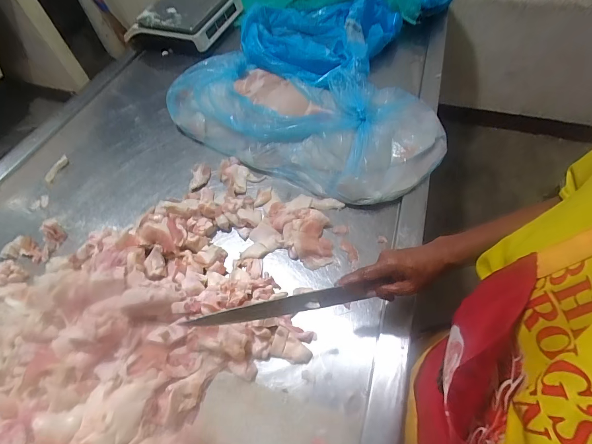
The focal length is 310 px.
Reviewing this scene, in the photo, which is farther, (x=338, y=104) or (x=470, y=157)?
(x=470, y=157)

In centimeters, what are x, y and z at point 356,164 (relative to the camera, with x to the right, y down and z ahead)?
(13.3, -12.5, 67.4)

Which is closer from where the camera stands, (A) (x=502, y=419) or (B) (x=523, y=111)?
(A) (x=502, y=419)

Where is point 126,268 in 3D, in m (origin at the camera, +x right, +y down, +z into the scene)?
(-0.298, 0.082, 0.542)

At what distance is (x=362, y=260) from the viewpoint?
60.2 centimetres

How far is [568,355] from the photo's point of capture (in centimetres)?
19.4

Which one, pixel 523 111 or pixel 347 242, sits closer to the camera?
pixel 347 242

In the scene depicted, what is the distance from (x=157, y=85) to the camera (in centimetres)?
101.4

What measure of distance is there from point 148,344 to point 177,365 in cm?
6.2

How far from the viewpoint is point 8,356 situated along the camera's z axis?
1.616ft

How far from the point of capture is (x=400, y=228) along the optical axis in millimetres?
622

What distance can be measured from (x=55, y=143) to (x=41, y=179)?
0.112 m

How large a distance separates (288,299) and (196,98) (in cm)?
63.6

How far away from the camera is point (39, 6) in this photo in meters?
1.682

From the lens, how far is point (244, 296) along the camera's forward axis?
0.539 meters

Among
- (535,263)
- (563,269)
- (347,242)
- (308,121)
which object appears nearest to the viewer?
(563,269)

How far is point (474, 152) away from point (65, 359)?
1.871 meters

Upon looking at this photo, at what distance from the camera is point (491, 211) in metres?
1.580

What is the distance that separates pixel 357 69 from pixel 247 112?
0.288 m

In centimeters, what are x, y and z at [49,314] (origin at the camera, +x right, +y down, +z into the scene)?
(-39.9, 14.9, 49.8)

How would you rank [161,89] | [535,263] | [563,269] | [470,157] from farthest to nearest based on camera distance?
[470,157] > [161,89] > [535,263] > [563,269]

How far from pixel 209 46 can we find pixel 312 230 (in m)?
0.832

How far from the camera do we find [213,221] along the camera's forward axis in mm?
646
